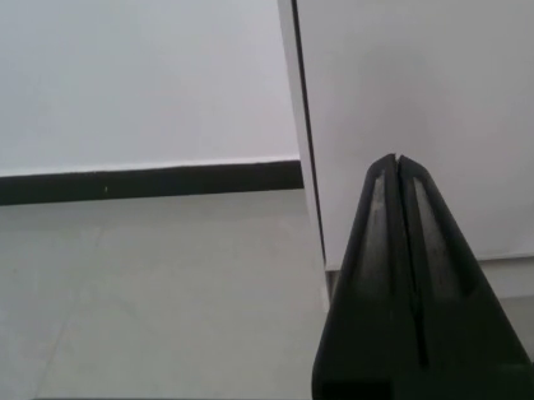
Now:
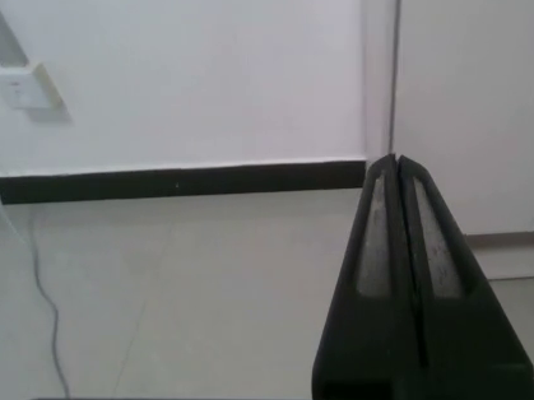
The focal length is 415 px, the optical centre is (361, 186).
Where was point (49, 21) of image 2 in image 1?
out of view
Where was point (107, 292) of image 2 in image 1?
[17, 316]
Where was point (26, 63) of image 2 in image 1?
out of view
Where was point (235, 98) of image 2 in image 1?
[154, 94]
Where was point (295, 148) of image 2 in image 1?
[233, 148]
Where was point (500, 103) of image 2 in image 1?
[443, 127]
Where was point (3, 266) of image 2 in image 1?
out of view
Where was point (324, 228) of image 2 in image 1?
[268, 239]
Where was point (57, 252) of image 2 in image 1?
out of view
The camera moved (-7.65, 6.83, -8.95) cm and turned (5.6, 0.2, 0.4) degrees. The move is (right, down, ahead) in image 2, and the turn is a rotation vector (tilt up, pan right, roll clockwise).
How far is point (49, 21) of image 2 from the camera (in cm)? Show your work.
In image 1: out of view, so can't triangulate
Depth ~ 53.3 cm
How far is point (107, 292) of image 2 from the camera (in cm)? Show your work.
In image 1: (17, 316)
Lens distortion: small
With the camera's turn undone = (17, 316) rotated by (-5.6, -0.2, -0.4) degrees = (3, 365)
Shift in x = 3 - 107 = -104 px
Pixels from centre = 3 - 361 = -358 px
Depth = (focal length * move right - pixels from centre * move ahead) / shift = (415 * (-7.65) - (-358) * (-8.95)) / (-104) = (-3174.75 - 3204.1) / (-104) = -6378.85 / (-104) = 61.3 cm
